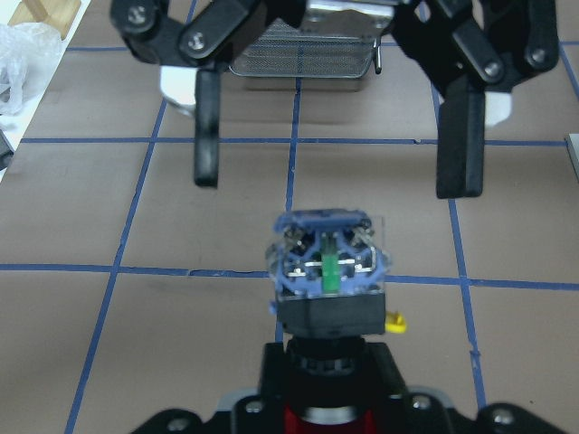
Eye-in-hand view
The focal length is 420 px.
What's the as-the-crow-flies distance from the surface at (526, 194) to the surface at (389, 174)? Report lengths in centimetres. Digits only.
19.9

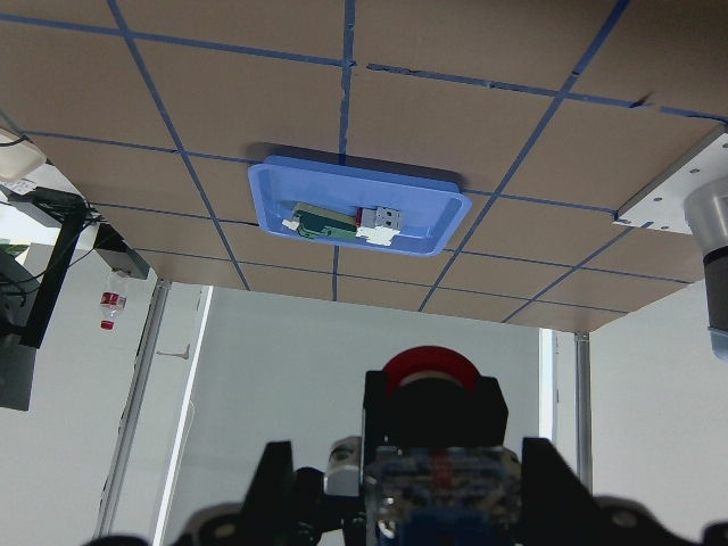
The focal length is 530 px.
What's the as-the-crow-flies distance from the surface at (189, 352) to the surface at (309, 395)? Report lengths in centimetres. Digits only.
61.5

